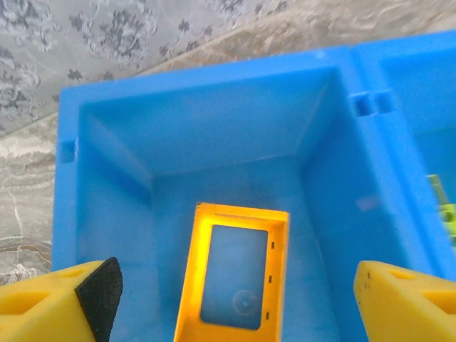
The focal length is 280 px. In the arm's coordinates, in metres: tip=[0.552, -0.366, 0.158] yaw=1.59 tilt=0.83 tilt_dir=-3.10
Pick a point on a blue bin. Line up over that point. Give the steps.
Blue bin: at (279, 133)
Going straight down, the gripper lands at: (239, 280)
Gap right in the picture: about 0.029 m
Gap up in the picture: about 0.097 m
Picture right, in the arm's axes = (cos(yaw), sin(yaw)) = (cos(1.59), sin(1.59)) = (-0.019, 1.000)
Picture up, in the arm's axes = (-sin(yaw), cos(yaw)) = (-1.000, -0.019)
Move = gap right * picture right + gap up * picture up = 0.029 * (-0.019, 1.000) + 0.097 * (-1.000, -0.019) = (-0.098, 0.027) m
New position = tip + move = (0.552, -0.366) + (-0.098, 0.027) = (0.454, -0.339) m
Length of the move = sqrt((-0.098)^2 + 0.027^2) = 0.102 m
Lined up to begin with (within 0.02 m)? 0.102 >= 0.02, so no
